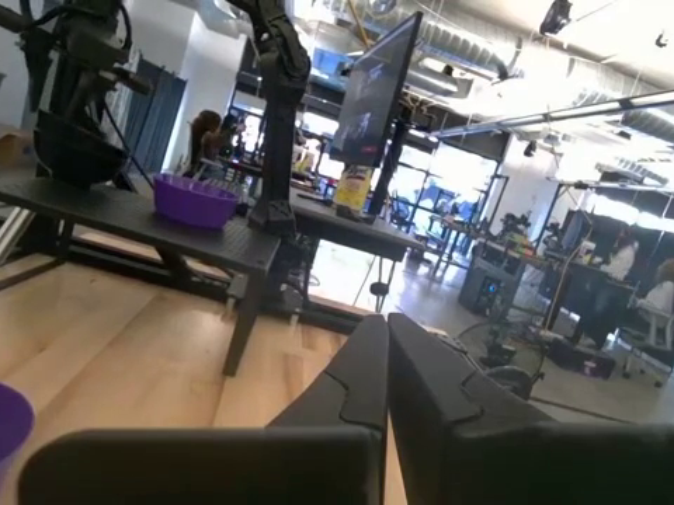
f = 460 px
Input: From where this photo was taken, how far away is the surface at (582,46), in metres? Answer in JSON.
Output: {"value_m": 3.722}
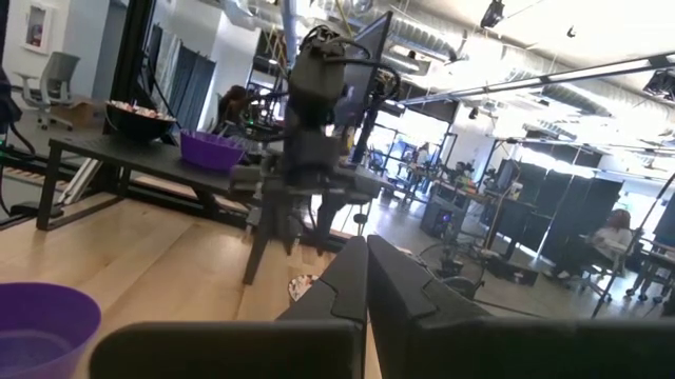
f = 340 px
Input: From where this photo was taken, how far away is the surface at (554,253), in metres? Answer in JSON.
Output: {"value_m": 3.755}
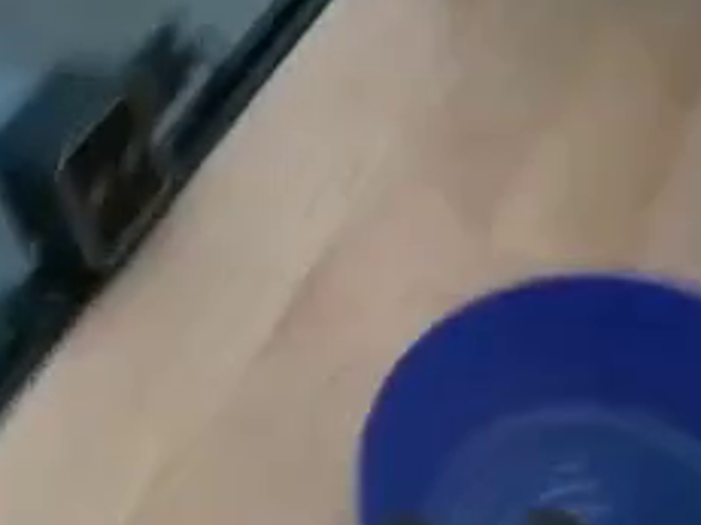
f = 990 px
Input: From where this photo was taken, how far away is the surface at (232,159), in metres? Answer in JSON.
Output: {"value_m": 0.359}
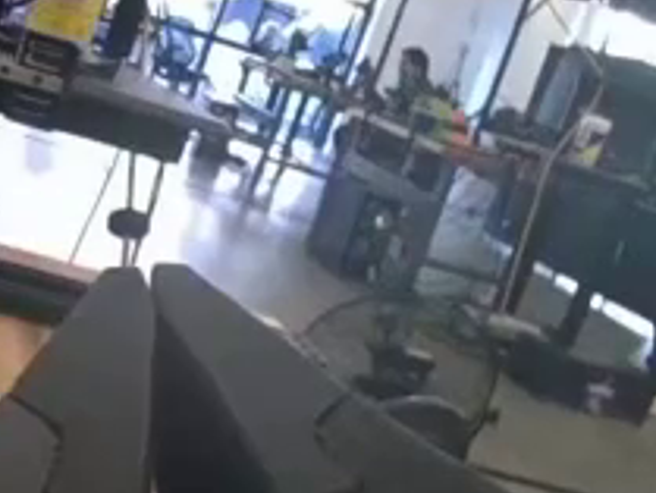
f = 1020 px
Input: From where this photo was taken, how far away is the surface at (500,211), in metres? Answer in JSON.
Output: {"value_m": 4.213}
